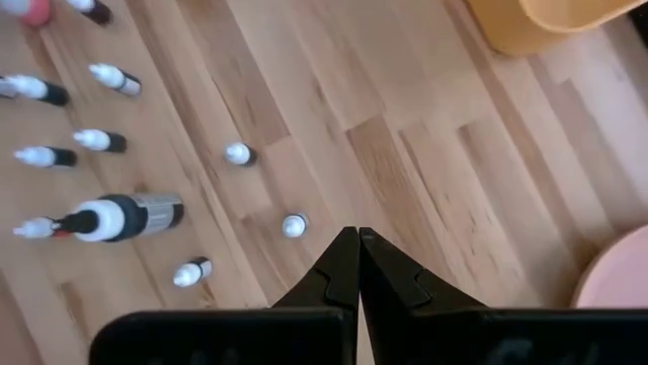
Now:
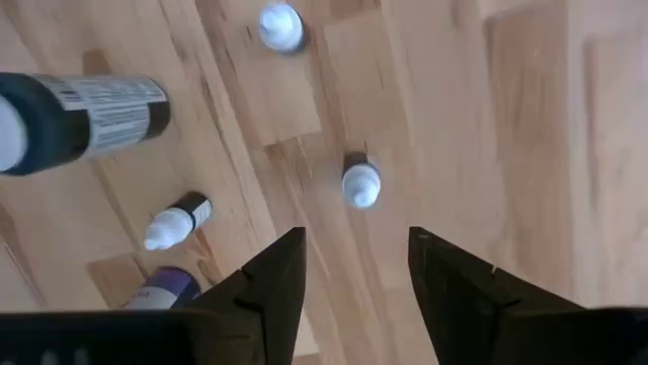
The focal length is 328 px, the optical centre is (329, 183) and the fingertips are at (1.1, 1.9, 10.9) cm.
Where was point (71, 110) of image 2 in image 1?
[140, 207]
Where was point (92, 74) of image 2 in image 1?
[141, 192]
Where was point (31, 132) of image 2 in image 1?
[126, 217]
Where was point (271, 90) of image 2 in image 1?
[240, 187]
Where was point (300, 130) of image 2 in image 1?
[259, 206]
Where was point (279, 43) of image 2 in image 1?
[236, 160]
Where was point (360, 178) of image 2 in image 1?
[291, 220]
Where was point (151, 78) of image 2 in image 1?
[172, 192]
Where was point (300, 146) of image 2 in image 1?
[260, 215]
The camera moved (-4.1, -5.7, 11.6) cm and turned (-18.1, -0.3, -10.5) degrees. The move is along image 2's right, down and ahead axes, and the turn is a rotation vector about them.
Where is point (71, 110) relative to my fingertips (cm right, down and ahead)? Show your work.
In image 1: (140, 207)
Lens distortion: small
Without the rotation = (140, 207) rotated by (18.1, 0.3, 10.5) degrees = (142, 65)
Shift in x = 142 - 71 = 71 px
Pixels from centre = 142 - 329 = -187 px
Depth = (focal length * move right - pixels from centre * move ahead) / shift = (328 * (-4.1) - (-187) * 11.6) / 71 = (-1344.8 - (-2169.2)) / 71 = 824.4 / 71 = 11.6 cm
Right of the camera = (x - centre x) * depth / focal length = (71 - 329) * 11.6 / 328 = -9.1 cm
Down from the camera = (y - centre y) * depth / focal length = (110 - 183) * 11.6 / 328 = -2.6 cm
From the fingertips = (right, down, depth) - fingertips = (-9.1, -2.6, 11.6) - (1.1, 1.9, 10.9) = (-10.2, -4.5, 0.7) cm
Would the fingertips close on that exact spot? no
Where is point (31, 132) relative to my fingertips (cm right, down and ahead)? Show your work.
In image 1: (126, 217)
Lens distortion: small
Without the rotation = (126, 217) rotated by (18.1, 0.3, 10.5) degrees = (128, 74)
Shift in x = 128 - 31 = 97 px
Pixels from centre = 128 - 329 = -201 px
Depth = (focal length * move right - pixels from centre * move ahead) / shift = (328 * (-4.1) - (-201) * 11.6) / 97 = (-1344.8 - (-2331.6)) / 97 = 986.8 / 97 = 10.2 cm
Right of the camera = (x - centre x) * depth / focal length = (31 - 329) * 10.2 / 328 = -9.3 cm
Down from the camera = (y - centre y) * depth / focal length = (132 - 183) * 10.2 / 328 = -1.6 cm
From the fingertips = (right, down, depth) - fingertips = (-9.3, -1.6, 10.2) - (1.1, 1.9, 10.9) = (-10.4, -3.5, -0.7) cm
Would the fingertips close on that exact spot? no
